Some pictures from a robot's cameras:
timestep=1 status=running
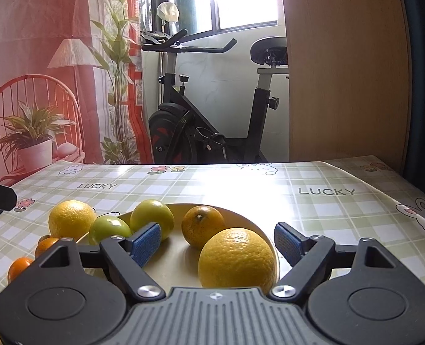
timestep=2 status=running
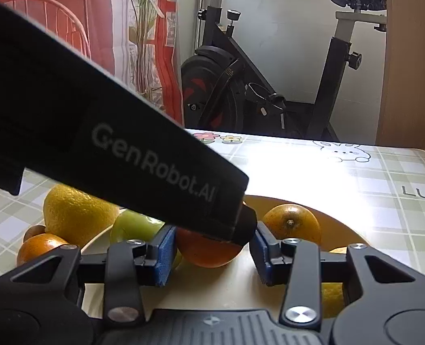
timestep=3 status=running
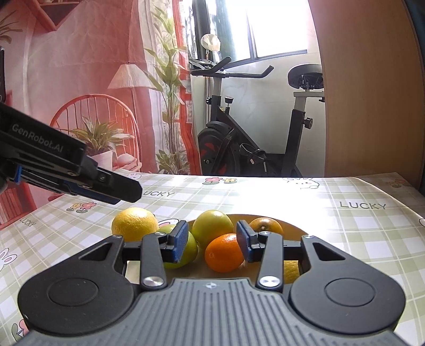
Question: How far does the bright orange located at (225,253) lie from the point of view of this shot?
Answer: ~16.7 centimeters

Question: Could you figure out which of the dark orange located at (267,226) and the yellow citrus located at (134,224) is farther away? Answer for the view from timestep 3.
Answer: the yellow citrus

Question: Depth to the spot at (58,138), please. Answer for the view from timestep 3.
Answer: ~8.0 centimeters

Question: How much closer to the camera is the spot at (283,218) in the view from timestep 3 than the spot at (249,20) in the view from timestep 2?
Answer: 101.5 centimeters

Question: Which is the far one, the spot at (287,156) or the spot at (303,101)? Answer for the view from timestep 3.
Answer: the spot at (287,156)

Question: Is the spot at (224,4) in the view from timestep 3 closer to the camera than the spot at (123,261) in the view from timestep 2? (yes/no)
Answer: no

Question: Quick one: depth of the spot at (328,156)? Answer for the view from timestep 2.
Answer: ~36.1 centimeters

